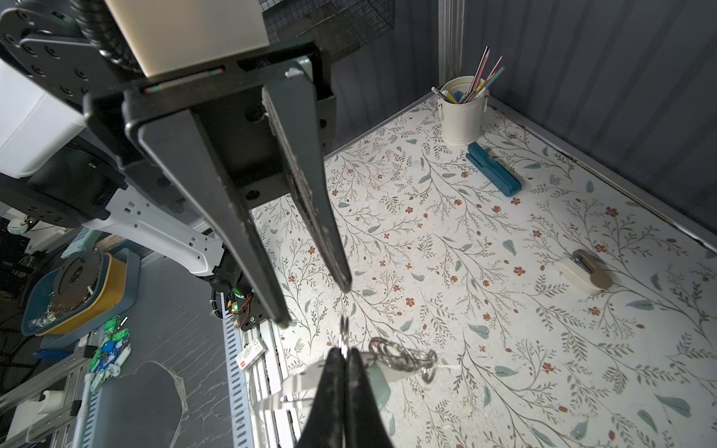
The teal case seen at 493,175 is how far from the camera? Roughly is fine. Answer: Approx. 54 centimetres
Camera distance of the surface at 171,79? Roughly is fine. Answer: Approx. 10 centimetres
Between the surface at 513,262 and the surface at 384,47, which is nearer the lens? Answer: The surface at 513,262
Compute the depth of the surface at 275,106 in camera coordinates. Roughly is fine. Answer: Approx. 10 centimetres
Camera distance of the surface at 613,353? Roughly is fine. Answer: Approx. 36 centimetres
